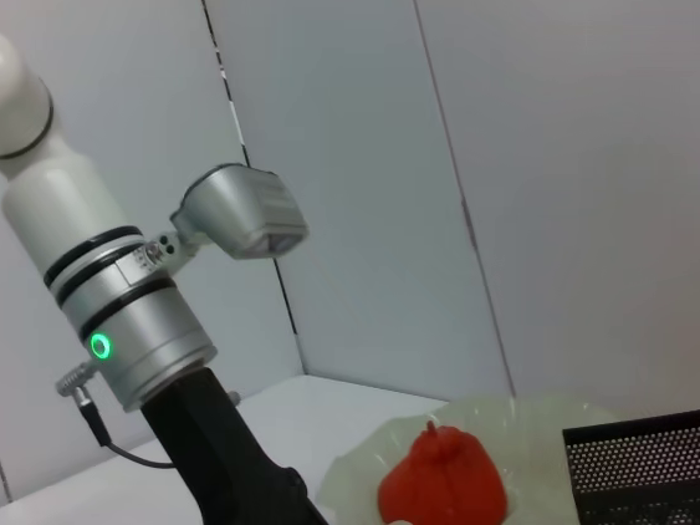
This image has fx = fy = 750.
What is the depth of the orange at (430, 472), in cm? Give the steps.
Real span ≈ 7.6 cm
Edges: (388, 472), (497, 472)
Span in the image = 497 - 388 = 109 px
Depth = focal length · real span / span in the image = 750 · 7.6 / 109 = 52.3 cm
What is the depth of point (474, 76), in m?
0.64
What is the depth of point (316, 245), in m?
0.93
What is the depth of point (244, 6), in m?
0.92
